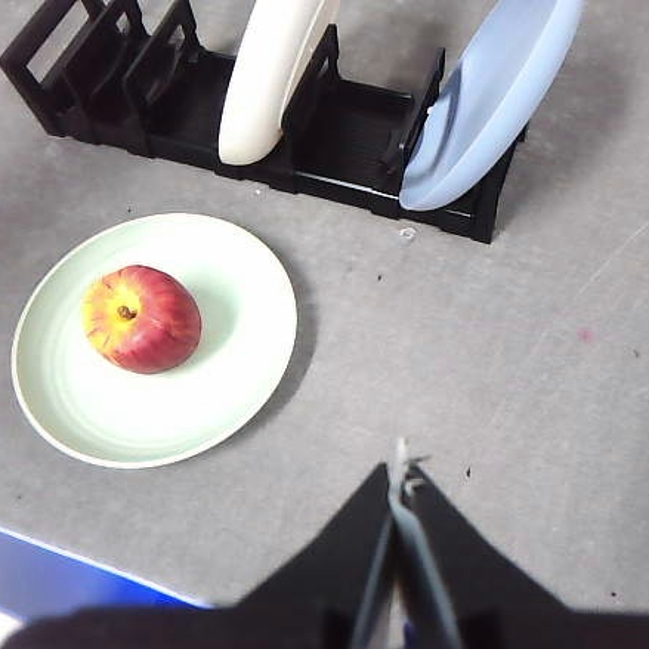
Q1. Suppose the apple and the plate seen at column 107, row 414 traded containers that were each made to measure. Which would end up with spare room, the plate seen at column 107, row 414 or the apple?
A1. The apple.

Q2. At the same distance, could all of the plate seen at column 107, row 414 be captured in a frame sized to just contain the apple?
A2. No.

